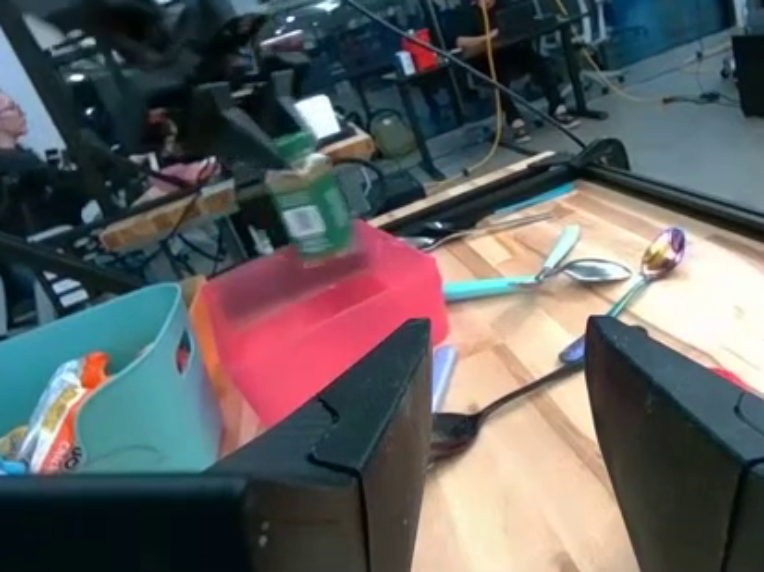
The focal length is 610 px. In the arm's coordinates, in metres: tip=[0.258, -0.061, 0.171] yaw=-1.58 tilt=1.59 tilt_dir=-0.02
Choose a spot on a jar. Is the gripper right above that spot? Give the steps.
Jar: pixel (313, 206)
Going straight down, the gripper lands: below the picture
Error right in the picture ≈ -0.147 m
Error up in the picture ≈ 0.368 m
Picture right, in the arm's axes = (cos(yaw), sin(yaw)) = (cos(-1.58), sin(-1.58)) = (-0.009, -1.000)
Picture up, in the arm's axes = (-sin(yaw), cos(yaw)) = (1.000, -0.009)
Move = error right * picture right + error up * picture up = -0.147 * (-0.009, -1.000) + 0.368 * (1.000, -0.009) = (0.369, 0.144) m
Goal = tip + move = (0.258, -0.061) + (0.369, 0.144) = (0.627, 0.083) m
Length of the move = sqrt(0.369^2 + 0.144^2) = 0.396 m
Lined up (within 0.02 m)? 0.396 >= 0.02, so no
